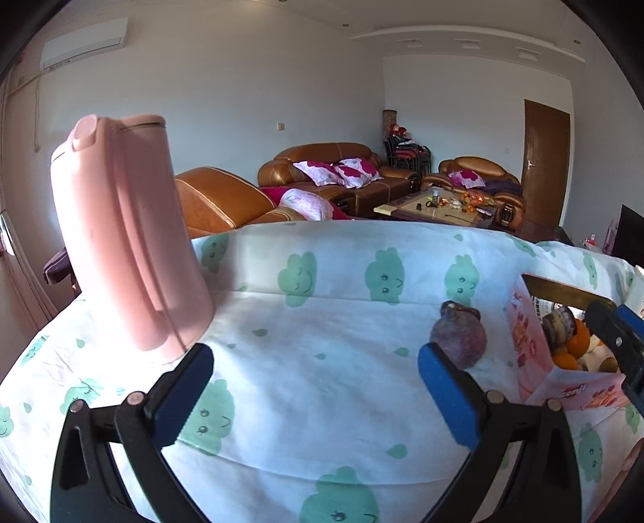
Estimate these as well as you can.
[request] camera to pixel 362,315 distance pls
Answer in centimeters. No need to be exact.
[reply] 24 centimeters or so.
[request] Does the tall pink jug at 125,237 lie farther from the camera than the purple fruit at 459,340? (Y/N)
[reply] N
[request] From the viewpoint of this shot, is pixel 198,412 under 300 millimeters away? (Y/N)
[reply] Y
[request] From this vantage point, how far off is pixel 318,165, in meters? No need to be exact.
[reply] 2.27 meters or so.
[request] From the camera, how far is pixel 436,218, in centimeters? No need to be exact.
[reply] Roughly 145 centimeters from the viewpoint.
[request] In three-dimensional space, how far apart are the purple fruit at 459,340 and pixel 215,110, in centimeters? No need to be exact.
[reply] About 251 centimeters apart.
